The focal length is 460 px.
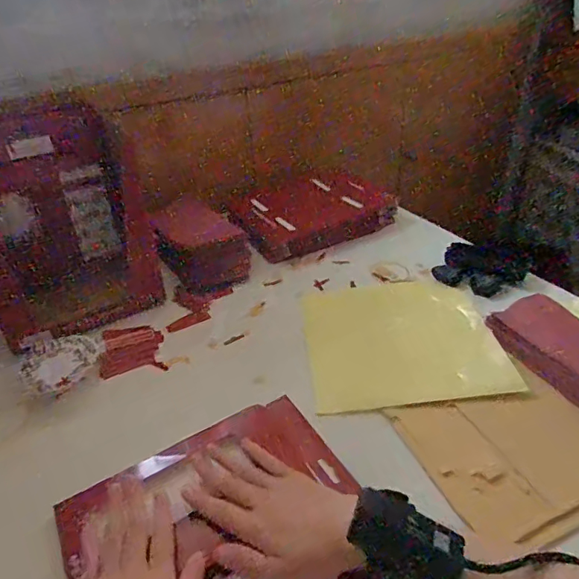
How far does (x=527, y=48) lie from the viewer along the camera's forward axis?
1.141 meters

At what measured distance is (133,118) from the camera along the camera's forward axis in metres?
0.685

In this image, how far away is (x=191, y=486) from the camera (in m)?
0.405

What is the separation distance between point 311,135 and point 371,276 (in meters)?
0.296

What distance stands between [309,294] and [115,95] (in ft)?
1.364

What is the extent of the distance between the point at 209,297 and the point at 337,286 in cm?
18.9

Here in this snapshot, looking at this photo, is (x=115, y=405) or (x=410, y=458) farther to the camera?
(x=115, y=405)

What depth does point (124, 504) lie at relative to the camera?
1.285 ft

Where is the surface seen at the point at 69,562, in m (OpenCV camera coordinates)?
(-0.171, 0.211, 0.362)

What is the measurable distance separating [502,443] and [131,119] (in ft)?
2.136

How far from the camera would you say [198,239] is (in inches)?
27.84

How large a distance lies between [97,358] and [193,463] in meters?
0.186

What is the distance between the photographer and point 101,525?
0.380 metres

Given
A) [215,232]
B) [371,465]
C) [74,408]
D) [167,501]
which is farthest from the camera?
[215,232]

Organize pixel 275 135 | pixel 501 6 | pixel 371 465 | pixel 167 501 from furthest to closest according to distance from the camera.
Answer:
pixel 501 6 > pixel 275 135 > pixel 371 465 > pixel 167 501

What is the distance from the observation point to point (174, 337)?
1.953 ft

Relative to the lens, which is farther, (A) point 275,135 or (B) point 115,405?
(A) point 275,135

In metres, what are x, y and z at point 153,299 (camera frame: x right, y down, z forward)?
(-0.192, 0.014, 0.636)

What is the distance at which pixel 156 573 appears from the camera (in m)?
0.348

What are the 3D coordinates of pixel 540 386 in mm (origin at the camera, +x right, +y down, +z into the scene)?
(265, 102, 494)

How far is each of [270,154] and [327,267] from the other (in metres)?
0.251

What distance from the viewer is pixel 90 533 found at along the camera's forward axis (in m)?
0.375

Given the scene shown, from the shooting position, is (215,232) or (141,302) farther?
(215,232)
